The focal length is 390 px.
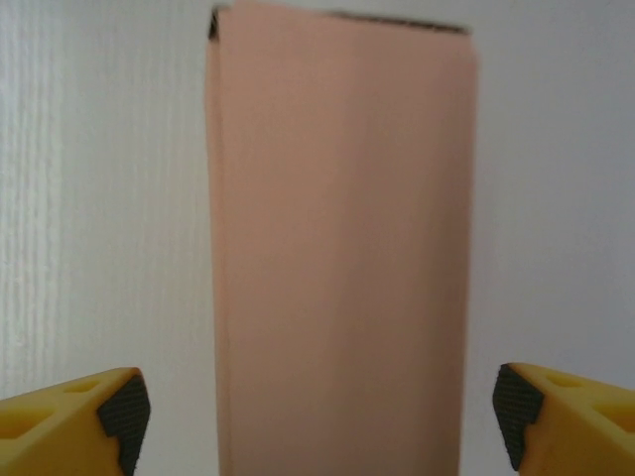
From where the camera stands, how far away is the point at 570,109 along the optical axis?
0.173m

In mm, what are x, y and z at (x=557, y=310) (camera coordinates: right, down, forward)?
(113, 35, 184)

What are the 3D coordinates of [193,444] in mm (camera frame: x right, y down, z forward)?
(-53, 87, 162)

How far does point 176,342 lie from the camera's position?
156 millimetres

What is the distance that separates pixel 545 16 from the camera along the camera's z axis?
6.56 inches

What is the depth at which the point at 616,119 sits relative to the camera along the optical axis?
17.8 centimetres

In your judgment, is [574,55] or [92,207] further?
[574,55]

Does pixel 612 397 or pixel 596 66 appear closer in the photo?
pixel 612 397

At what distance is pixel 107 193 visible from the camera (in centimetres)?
14.5

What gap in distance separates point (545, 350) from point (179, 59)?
0.206 meters

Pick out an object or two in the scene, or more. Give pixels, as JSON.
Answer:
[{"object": "box", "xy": [342, 248]}]

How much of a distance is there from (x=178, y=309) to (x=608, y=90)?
0.699 feet

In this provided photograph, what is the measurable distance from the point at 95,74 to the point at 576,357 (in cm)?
24.4

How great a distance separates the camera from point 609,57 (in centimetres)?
17.4

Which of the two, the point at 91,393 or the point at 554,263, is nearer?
the point at 91,393

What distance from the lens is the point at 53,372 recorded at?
0.488 ft

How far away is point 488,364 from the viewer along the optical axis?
18.1 cm
